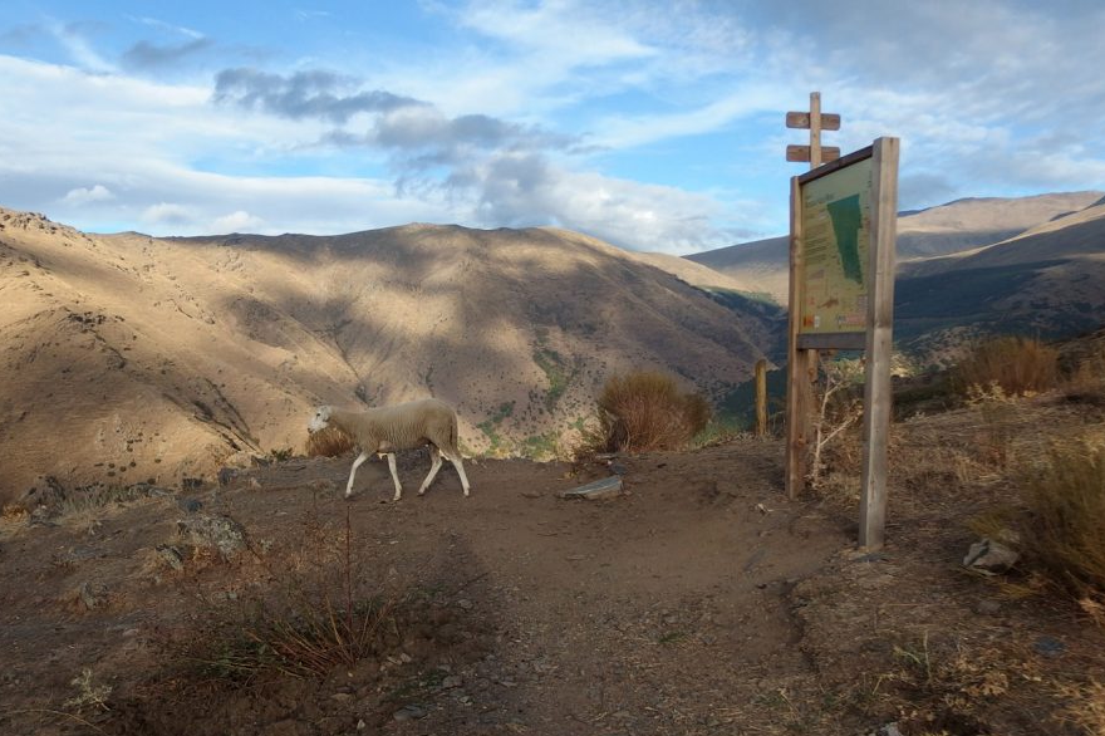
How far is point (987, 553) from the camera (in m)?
4.42
